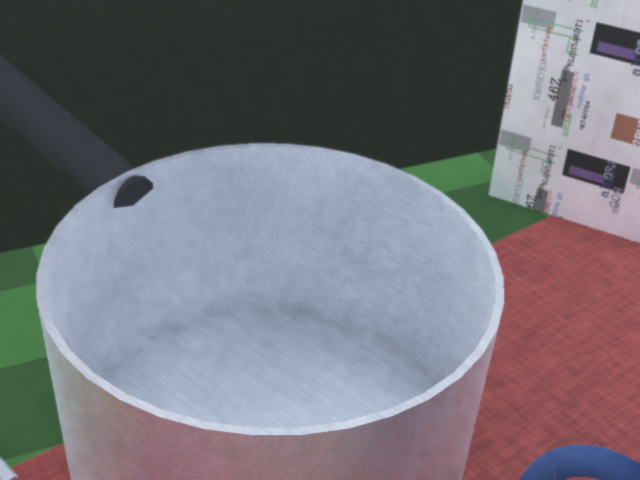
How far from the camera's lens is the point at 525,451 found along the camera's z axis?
43.2 centimetres

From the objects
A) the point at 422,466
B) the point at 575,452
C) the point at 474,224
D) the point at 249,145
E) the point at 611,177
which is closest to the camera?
the point at 575,452

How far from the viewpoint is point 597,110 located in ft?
1.738

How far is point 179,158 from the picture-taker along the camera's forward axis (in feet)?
1.409

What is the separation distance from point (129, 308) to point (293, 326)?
80 mm

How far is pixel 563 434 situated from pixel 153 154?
57.2cm

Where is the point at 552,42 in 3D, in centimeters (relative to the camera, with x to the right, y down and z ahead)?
(12.0, -10.2, 52.2)

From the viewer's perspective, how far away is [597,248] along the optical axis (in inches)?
21.78

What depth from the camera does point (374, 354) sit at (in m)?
0.471

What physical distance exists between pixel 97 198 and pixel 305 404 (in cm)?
12.7

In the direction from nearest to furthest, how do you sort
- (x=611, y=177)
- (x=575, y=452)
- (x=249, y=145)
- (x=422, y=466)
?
1. (x=575, y=452)
2. (x=422, y=466)
3. (x=249, y=145)
4. (x=611, y=177)

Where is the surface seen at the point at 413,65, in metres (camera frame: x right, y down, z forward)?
(0.092, -0.171, 0.994)

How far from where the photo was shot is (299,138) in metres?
0.986

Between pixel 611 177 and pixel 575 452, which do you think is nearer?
pixel 575 452

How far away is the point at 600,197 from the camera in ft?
1.822

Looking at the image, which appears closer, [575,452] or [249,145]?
[575,452]

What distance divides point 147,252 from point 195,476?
0.144 m

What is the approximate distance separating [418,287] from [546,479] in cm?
14.1

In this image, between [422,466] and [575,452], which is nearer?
[575,452]

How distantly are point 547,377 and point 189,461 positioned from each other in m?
0.210

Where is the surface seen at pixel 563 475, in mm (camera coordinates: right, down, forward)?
(76, 73, 315)

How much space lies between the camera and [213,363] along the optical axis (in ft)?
1.511

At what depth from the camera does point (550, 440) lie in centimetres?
43.8
